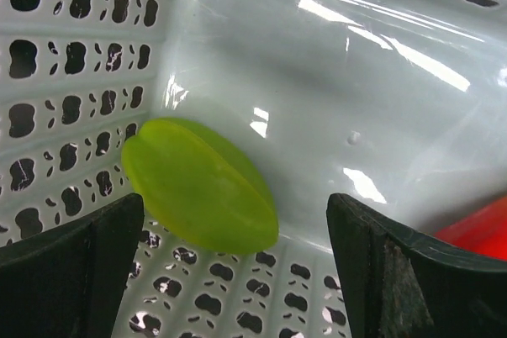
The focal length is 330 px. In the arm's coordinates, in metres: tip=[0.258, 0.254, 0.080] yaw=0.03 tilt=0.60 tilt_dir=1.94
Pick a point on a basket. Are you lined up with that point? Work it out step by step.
Basket: at (362, 76)
Going straight down, the gripper lands at: (260, 156)
Error right in the image ≈ 0.057 m
Error up in the image ≈ 0.051 m
Image right, in the arm's axes = (cos(yaw), sin(yaw)) = (cos(0.03), sin(0.03)) = (1.000, 0.030)
Image up, in the arm's axes = (-sin(yaw), cos(yaw)) = (-0.030, 1.000)
Move = error right · image right + error up · image up = 0.057 · (1.000, 0.030) + 0.051 · (-0.030, 1.000) = (0.055, 0.053) m
Target = tip + move = (0.258, 0.254) + (0.055, 0.053) = (0.313, 0.307) m
Length of the move = √(0.055² + 0.053²) = 0.076 m
Lined up (within 0.02 m)? 0.076 ≥ 0.02, so no
